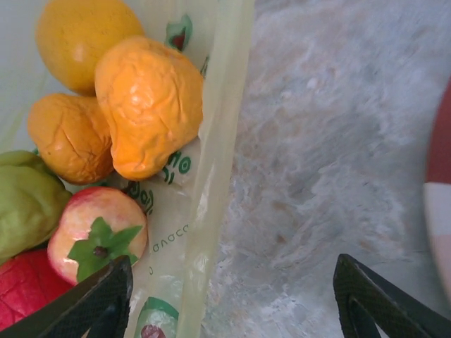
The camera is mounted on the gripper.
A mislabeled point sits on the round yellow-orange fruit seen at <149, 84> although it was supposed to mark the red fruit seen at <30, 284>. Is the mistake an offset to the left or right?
Right

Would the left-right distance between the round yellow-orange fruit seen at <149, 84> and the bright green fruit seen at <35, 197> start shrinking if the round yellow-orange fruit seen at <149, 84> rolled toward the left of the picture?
Yes

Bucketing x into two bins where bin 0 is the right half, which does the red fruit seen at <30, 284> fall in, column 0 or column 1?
Column 1

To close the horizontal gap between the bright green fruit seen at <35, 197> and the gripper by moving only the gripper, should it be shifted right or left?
Left

